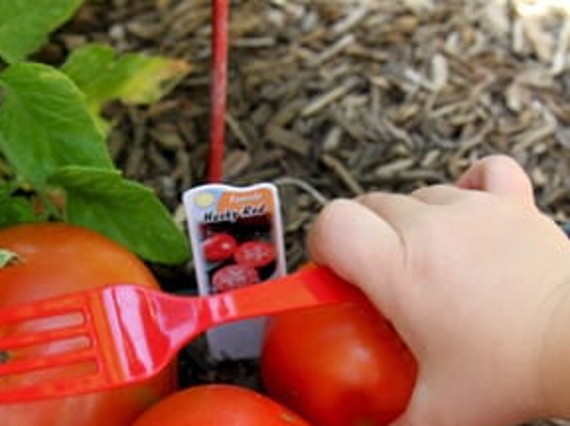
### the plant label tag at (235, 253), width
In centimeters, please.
3.0 centimeters

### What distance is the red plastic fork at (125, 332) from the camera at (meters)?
0.602 meters

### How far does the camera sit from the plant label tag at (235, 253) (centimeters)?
67.1 centimeters

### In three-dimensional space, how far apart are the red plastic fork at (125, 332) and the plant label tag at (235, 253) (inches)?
3.1 inches

